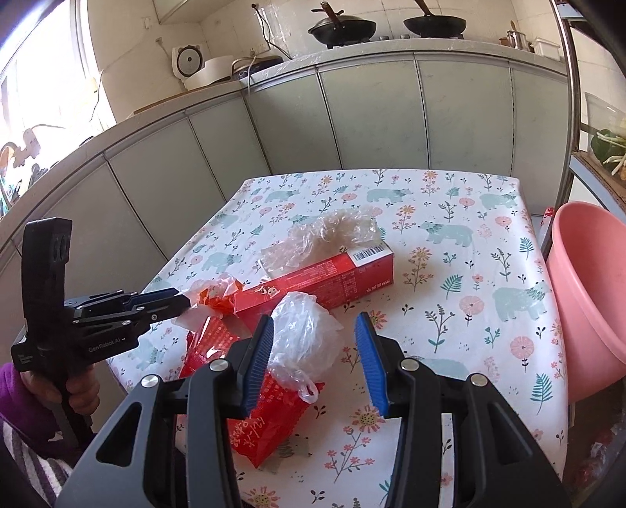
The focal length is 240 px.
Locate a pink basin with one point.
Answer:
[587,297]

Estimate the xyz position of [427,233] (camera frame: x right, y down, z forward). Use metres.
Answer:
(0.131, -0.028, 0.255)

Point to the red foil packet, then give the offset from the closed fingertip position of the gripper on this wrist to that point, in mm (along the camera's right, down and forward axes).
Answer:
(270, 410), offset (-28, 57, -4)

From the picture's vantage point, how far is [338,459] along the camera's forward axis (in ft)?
0.38

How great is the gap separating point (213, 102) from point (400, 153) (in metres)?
0.82

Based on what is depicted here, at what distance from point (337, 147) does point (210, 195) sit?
583 millimetres

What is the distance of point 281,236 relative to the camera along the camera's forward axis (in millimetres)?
324

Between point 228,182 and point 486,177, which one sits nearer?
point 486,177

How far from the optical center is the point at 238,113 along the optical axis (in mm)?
928

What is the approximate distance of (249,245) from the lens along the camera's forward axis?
32.8 centimetres

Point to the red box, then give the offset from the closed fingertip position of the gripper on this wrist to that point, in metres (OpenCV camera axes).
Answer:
(321, 281), offset (0.004, -0.018, 0.059)

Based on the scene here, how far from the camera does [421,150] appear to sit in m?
0.87

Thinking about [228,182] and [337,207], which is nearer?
[337,207]

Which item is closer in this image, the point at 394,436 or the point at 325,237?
the point at 394,436

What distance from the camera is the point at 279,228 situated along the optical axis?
34.0 centimetres

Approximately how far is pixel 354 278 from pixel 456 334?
97mm

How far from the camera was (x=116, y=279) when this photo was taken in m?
0.52

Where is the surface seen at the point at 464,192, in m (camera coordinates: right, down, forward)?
(0.216, -0.094, 0.289)

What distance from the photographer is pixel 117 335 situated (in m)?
0.11

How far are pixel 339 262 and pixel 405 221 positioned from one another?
0.13 meters

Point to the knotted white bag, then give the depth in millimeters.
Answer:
(301,340), 143 millimeters
